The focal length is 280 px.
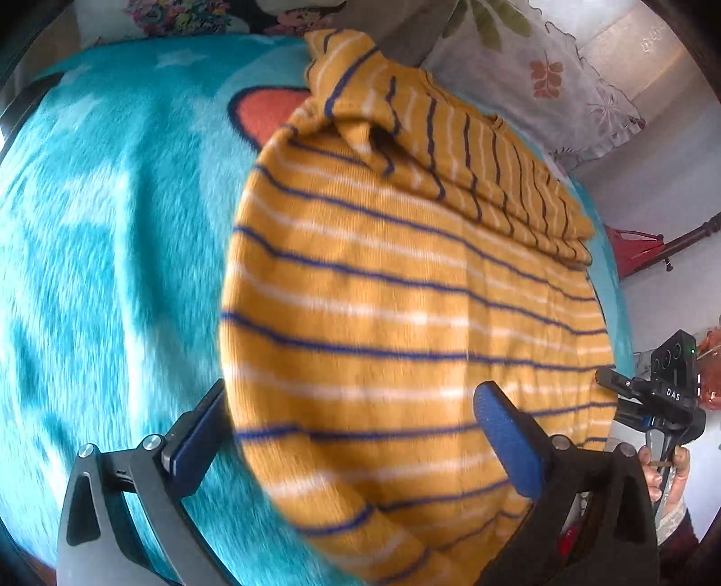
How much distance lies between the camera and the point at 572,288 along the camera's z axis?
0.252 meters

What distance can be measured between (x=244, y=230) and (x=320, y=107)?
9.9 cm

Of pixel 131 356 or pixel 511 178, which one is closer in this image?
pixel 131 356

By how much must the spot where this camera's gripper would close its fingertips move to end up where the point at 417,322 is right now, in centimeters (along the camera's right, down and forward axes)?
(3.3, -2.4, 1.6)

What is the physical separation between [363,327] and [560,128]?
1.720ft

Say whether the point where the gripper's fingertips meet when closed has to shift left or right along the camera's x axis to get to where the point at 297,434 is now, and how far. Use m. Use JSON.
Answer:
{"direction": "left", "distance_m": 0.022}

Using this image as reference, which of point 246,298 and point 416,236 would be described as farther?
point 416,236

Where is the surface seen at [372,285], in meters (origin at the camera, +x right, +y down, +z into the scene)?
(0.008, -0.008, 0.143)

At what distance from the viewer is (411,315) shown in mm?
146

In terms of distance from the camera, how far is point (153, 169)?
11.4cm

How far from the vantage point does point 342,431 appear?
0.376 ft

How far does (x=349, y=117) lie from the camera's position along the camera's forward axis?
5.68 inches

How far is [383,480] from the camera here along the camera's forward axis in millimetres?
114

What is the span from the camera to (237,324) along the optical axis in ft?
0.319

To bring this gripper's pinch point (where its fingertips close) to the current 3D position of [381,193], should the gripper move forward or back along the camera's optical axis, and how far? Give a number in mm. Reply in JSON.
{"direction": "forward", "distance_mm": 35}

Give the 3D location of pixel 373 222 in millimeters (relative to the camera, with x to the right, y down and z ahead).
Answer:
(10, -45, 155)

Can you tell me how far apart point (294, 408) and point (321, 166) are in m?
0.136

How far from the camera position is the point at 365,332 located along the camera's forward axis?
0.439 feet

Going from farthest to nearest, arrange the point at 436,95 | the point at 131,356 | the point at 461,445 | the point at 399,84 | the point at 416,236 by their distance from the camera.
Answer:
the point at 436,95, the point at 399,84, the point at 416,236, the point at 461,445, the point at 131,356

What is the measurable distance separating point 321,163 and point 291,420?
0.143m

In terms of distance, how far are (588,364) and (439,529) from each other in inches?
9.74

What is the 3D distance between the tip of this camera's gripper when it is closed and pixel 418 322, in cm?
4.4

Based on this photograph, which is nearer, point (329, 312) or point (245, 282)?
point (245, 282)

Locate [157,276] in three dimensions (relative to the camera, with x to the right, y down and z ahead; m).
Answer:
(-0.091, -0.011, 0.103)

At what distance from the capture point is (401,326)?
0.465 ft

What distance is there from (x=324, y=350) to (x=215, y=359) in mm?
50

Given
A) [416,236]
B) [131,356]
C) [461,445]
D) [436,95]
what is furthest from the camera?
[436,95]
